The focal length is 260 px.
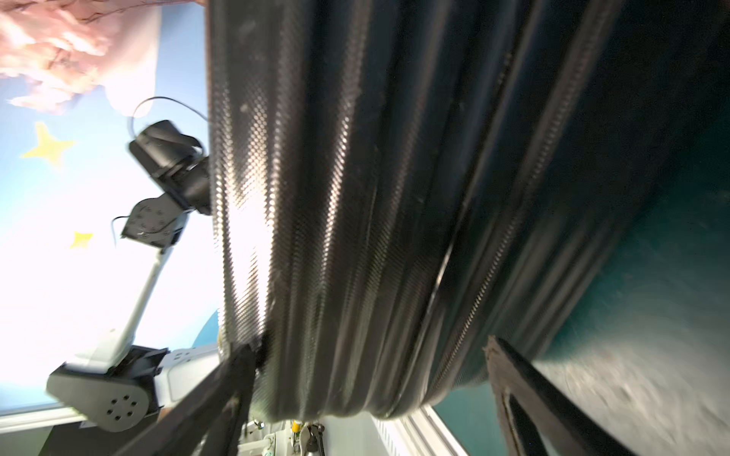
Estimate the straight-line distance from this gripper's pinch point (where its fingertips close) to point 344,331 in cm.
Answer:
1.5

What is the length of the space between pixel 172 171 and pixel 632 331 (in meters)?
0.491

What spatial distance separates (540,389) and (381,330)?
56mm

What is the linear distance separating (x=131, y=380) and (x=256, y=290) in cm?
43.9

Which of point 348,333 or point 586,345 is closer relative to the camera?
point 348,333

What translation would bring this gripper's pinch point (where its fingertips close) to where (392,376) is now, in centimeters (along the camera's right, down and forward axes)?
(1.4, 1.9, 2.8)

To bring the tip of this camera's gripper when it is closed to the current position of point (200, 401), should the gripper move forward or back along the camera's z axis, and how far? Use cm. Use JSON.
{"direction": "back", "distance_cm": 2.6}

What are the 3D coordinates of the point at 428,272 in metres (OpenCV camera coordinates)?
(0.026, 0.019, 0.103)

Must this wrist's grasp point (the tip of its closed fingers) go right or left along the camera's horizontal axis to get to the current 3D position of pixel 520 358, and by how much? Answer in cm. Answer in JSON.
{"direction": "right", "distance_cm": 5.1}

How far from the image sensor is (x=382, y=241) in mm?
92

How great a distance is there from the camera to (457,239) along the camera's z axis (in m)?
0.100

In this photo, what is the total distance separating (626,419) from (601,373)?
21 mm

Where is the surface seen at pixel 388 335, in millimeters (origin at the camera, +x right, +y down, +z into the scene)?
(11, 46, 112)

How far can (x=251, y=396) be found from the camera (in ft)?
0.322

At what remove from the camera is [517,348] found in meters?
0.150

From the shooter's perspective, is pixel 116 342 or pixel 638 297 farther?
pixel 116 342

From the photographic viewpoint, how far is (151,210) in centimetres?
35.8

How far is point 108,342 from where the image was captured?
1.176 feet

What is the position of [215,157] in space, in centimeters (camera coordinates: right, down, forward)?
(-4.3, -1.8, 7.5)

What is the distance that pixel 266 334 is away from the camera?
96 millimetres

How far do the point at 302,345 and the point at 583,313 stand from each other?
17.7 centimetres

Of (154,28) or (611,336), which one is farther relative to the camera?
(154,28)

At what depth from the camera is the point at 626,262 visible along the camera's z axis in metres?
0.146

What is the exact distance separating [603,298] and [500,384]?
11.6 cm

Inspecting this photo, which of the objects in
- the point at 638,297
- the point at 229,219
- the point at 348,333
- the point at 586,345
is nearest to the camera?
the point at 229,219

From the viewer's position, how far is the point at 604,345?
153 mm

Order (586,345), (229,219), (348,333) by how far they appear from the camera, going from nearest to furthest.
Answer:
1. (229,219)
2. (348,333)
3. (586,345)
